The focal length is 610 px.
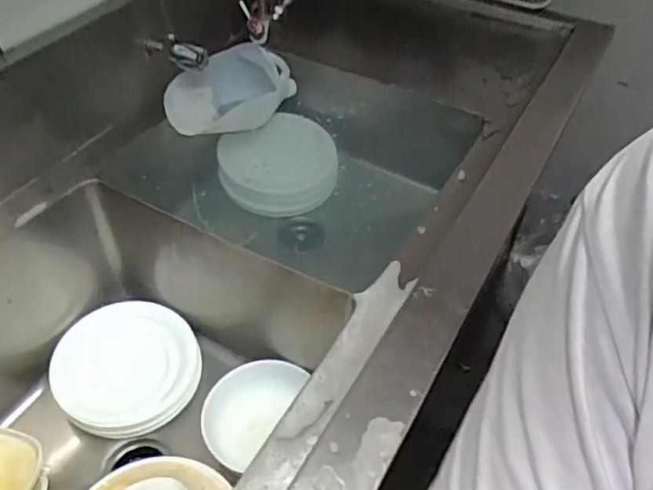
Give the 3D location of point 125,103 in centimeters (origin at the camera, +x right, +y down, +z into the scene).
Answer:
(-38.5, -27.0, 115.3)

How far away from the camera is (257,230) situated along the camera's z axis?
1.146m

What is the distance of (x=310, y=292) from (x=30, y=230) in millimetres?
466

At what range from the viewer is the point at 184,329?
1074mm

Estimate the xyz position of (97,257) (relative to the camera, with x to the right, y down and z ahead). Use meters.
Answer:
(-0.425, 0.024, 1.116)

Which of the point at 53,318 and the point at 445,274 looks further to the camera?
the point at 53,318

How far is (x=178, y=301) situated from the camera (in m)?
1.049

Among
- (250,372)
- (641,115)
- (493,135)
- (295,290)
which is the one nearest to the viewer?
(295,290)

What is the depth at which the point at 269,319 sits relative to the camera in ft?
3.166

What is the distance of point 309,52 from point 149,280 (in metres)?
0.872

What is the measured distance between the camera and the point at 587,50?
1.279 metres

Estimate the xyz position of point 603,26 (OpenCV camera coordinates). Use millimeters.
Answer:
(601, -475, 1326)

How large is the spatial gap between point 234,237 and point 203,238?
253mm

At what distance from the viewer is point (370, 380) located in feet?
2.223

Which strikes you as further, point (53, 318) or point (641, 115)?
point (641, 115)

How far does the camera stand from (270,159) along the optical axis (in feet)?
3.826

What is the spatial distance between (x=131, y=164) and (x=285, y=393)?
1.510 ft

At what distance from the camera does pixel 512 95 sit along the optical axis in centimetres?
126.6

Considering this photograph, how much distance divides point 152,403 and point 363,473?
499 mm

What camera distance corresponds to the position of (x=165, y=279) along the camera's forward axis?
3.263 ft

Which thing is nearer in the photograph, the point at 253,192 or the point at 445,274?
the point at 445,274

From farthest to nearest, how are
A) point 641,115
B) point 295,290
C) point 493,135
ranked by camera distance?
point 641,115, point 493,135, point 295,290

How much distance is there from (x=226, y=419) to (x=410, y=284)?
398 millimetres
